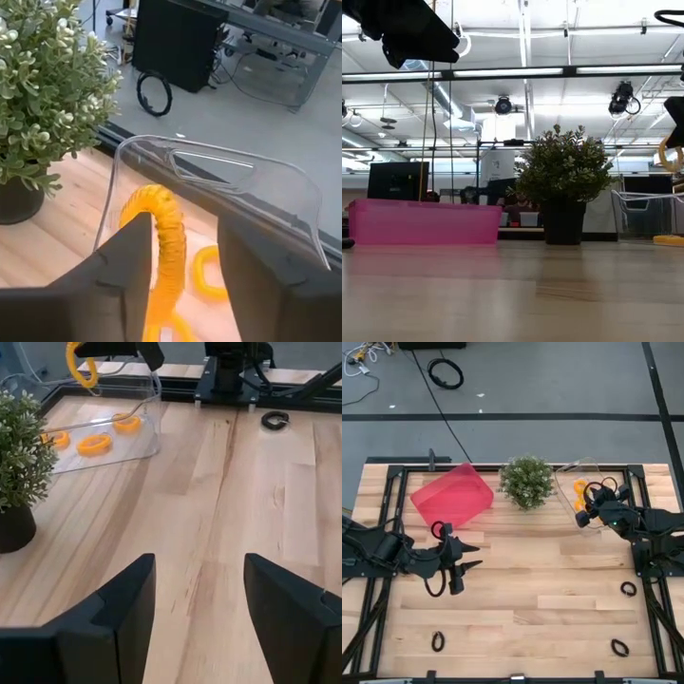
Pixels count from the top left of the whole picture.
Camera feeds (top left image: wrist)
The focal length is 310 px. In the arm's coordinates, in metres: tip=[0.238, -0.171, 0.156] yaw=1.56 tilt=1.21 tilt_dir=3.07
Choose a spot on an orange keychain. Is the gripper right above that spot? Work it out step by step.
Orange keychain: pixel (166, 237)
Spot straight below the gripper: (187, 225)
Gap right in the picture ≈ -0.007 m
Gap up in the picture ≈ -0.004 m
Picture right, in the arm's axes = (cos(yaw), sin(yaw)) = (cos(1.56), sin(1.56)) = (0.011, 1.000)
Picture up, in the arm's axes = (-sin(yaw), cos(yaw)) = (-1.000, 0.011)
Move = gap right × picture right + gap up × picture up = -0.007 × (0.011, 1.000) + (-0.004) × (-1.000, 0.011) = (0.004, -0.007) m
Target = tip + move = (0.238, -0.171) + (0.004, -0.007) = (0.242, -0.178) m
Distance to move = √(0.004² + (-0.007)²) = 0.008 m
Lined up (within 0.02 m)? 0.008 < 0.02, so yes
